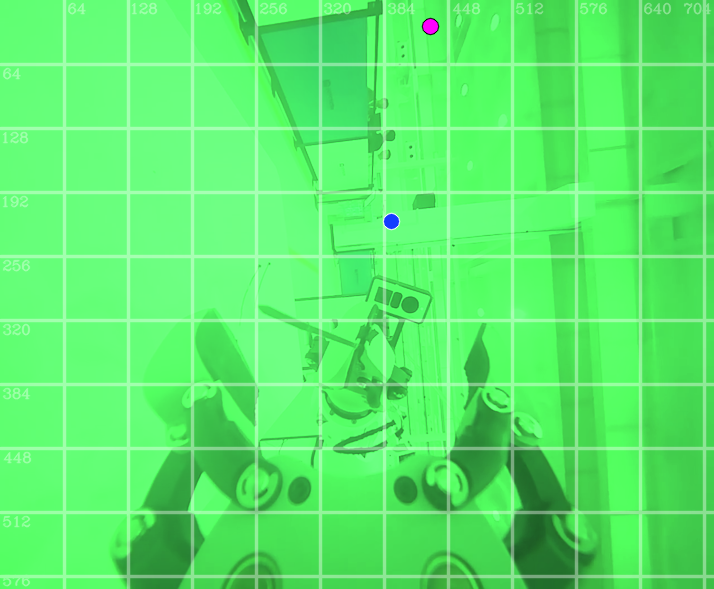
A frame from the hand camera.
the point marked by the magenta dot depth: 3.94 m
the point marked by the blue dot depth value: 3.12 m
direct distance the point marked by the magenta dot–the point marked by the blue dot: 3.67 m
